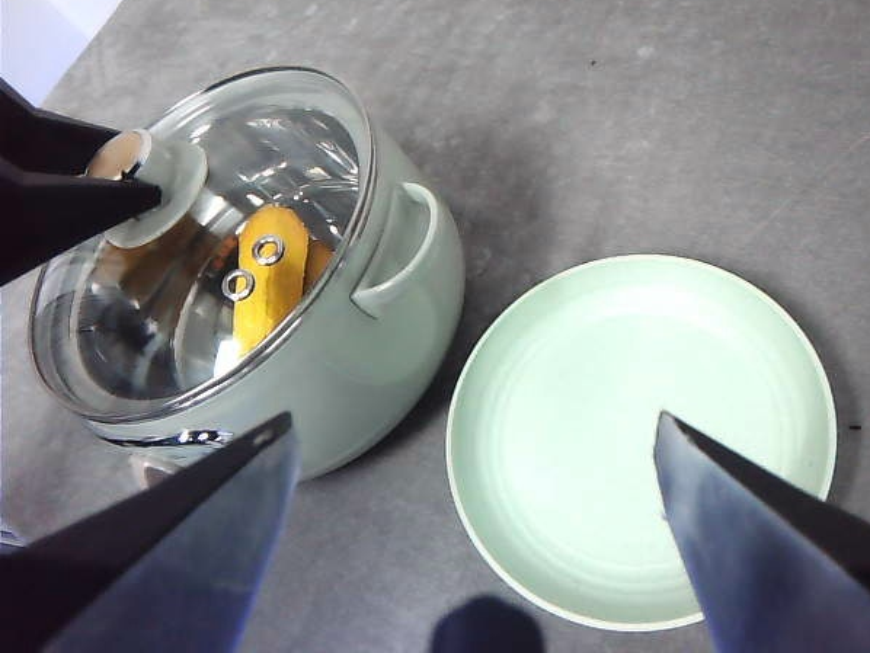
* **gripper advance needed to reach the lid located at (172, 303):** 12.8 inches
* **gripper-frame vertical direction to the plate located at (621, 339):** Down
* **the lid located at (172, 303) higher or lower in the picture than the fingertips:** Higher
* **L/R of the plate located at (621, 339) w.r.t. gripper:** Right
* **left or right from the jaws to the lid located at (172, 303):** Left
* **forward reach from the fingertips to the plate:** 9.5 inches
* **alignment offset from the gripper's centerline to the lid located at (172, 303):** Left 8.6 inches; down 3.9 inches
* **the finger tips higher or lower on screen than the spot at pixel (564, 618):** Higher
